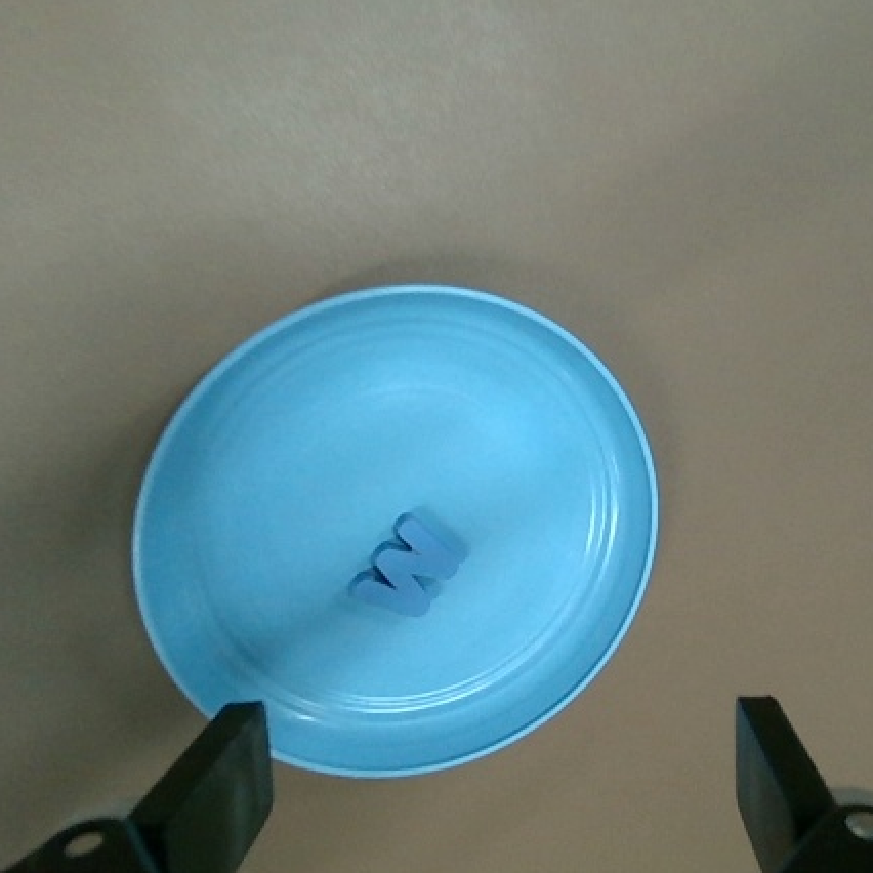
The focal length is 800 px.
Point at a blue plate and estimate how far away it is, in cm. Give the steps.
Pixel: (437, 412)
Opposite edges: (159, 649), (634, 411)
Apparent size = √((634 - 159)² + (649 - 411)²) = 531 px
True size ≈ 19.5 cm
Depth = focal length × true size / apparent size = 800 × 19.5 / 531 = 29.4 cm
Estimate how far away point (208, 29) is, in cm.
26.5
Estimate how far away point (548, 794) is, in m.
0.377
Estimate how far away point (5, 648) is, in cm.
28.7
